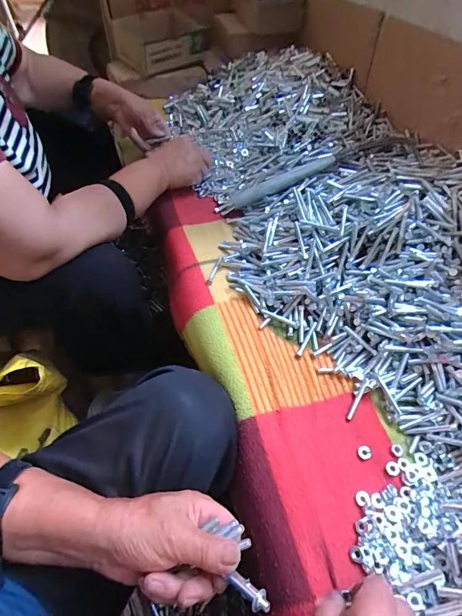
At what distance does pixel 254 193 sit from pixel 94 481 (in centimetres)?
49.3

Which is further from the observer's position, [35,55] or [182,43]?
[182,43]

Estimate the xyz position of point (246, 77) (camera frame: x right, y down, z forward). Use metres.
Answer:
(0.036, -0.527, 0.841)

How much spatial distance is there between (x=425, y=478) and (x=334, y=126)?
0.594 metres

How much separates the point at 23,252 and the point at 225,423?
346 millimetres

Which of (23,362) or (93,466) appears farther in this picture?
(23,362)

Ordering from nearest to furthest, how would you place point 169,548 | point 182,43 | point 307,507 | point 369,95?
1. point 169,548
2. point 307,507
3. point 369,95
4. point 182,43

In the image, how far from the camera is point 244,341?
1.658ft

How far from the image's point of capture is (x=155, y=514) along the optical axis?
0.323 m

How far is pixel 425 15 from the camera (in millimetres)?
549

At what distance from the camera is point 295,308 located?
53.9 cm

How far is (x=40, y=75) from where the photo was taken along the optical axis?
788 millimetres

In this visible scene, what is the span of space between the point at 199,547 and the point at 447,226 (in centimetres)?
49.2

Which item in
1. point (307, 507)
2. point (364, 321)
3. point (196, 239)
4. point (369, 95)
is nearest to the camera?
point (307, 507)

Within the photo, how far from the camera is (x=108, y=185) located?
0.587 metres

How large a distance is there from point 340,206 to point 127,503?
1.557ft

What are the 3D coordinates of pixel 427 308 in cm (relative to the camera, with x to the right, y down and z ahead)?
(25.0, 0.0, 46.7)

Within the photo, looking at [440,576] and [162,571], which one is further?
[440,576]

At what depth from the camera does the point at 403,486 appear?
0.406 meters

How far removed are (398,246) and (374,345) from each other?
148 mm

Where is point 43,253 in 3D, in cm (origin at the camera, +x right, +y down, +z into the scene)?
(-25.2, -7.3, 49.3)

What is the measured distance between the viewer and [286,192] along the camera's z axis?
0.619 m

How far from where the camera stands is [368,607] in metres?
0.283
